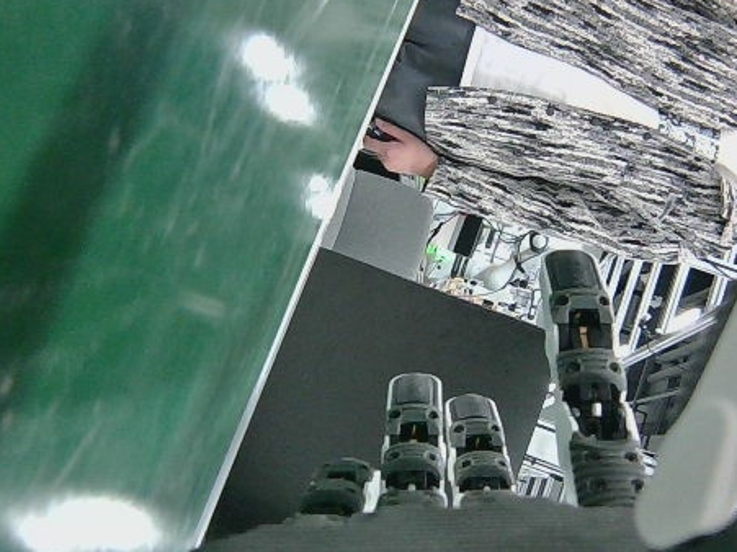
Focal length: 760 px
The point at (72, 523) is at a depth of 16 cm.
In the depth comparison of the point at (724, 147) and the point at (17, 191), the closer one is the point at (17, 191).
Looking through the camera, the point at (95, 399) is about 15 cm away.
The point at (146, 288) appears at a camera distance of 15 cm.
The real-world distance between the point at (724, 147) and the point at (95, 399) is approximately 117 cm.
